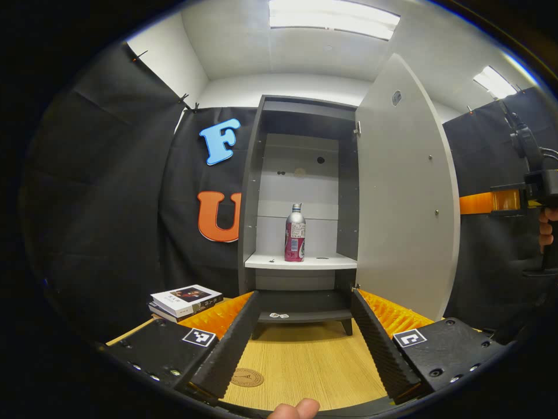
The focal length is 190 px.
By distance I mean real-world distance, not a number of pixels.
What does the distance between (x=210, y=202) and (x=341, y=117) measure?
792 millimetres

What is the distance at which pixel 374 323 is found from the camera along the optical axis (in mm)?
83

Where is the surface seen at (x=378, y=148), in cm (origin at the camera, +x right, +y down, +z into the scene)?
(25.3, -18.6, 41.2)

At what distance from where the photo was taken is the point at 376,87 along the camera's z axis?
379 millimetres

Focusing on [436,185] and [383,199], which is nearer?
[436,185]

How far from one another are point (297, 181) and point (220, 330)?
0.769 meters

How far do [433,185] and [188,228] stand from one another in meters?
1.065

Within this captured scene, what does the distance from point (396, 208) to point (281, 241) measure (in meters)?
0.541

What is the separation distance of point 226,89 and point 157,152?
1323mm

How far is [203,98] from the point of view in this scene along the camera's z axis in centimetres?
159.7

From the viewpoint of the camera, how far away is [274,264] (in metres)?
0.481

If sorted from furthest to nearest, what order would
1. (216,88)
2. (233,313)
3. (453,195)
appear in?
1. (216,88)
2. (453,195)
3. (233,313)

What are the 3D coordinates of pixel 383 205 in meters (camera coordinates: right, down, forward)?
(0.243, -0.010, 0.387)

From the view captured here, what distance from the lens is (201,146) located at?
3.422 feet

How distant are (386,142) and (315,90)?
5.539 feet

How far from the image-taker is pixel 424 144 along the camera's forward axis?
23.0 centimetres

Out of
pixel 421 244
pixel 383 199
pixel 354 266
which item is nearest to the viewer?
pixel 421 244

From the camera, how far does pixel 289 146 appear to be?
0.829 metres

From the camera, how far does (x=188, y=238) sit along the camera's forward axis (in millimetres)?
948

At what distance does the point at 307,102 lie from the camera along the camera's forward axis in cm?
56.4

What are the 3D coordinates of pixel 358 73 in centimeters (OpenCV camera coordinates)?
(76.8, -171.0, 137.6)

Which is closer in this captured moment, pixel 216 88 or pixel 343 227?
pixel 343 227

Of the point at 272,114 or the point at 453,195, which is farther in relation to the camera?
the point at 272,114
